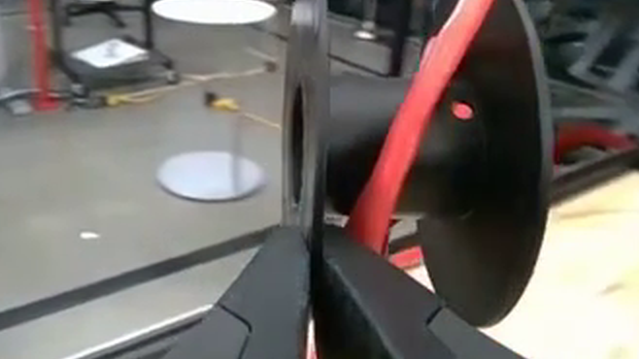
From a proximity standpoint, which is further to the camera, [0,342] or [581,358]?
[0,342]

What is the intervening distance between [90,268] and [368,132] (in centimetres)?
185.8

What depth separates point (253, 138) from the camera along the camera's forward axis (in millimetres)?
2831

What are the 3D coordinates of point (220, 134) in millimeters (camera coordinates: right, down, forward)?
(-453, -203, 2803)

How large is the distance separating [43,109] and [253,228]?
1.451 metres

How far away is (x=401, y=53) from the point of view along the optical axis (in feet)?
10.648

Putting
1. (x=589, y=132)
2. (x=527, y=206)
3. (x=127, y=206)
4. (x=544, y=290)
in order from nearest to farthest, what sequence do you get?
(x=527, y=206)
(x=544, y=290)
(x=127, y=206)
(x=589, y=132)

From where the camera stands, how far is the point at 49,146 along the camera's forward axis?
99.55 inches

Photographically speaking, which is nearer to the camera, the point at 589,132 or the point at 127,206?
the point at 127,206

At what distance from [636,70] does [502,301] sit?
3.116 m

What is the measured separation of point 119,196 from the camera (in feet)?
7.273

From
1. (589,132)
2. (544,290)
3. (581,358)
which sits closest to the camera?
(581,358)

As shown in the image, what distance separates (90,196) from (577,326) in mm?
1990

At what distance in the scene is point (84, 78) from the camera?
120.72 inches

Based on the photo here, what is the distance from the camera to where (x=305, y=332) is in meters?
0.071

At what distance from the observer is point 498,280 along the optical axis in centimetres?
11.6

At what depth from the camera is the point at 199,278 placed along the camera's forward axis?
1.840m

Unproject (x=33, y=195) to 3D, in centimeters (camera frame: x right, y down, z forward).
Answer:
(-103.4, 5.8, 216.8)

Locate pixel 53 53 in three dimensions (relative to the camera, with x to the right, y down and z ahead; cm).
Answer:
(-140.9, -66.8, 314.7)

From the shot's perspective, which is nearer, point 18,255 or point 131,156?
point 18,255

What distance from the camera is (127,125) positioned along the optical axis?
9.257 feet

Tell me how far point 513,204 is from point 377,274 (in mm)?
39
